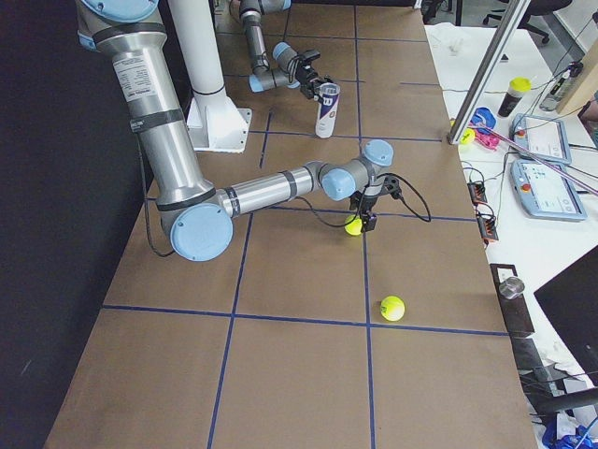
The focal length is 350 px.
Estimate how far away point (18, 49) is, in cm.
73.8
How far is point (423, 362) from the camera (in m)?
0.95
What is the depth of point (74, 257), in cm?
103.0
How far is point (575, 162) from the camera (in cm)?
151.3
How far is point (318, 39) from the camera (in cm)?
193.4
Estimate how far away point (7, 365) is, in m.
0.81
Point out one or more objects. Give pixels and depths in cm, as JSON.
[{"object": "aluminium frame post", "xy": [512, 17], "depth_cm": 101.9}, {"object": "metal cup", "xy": [509, 288], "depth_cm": 108.0}, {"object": "spare tennis balls on desk", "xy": [469, 136], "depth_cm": 154.6}, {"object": "blue cloth", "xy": [483, 119], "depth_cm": 167.8}, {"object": "dark bottle yellow lid", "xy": [519, 85], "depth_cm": 156.2}, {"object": "black computer monitor", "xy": [570, 301], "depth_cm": 88.4}]
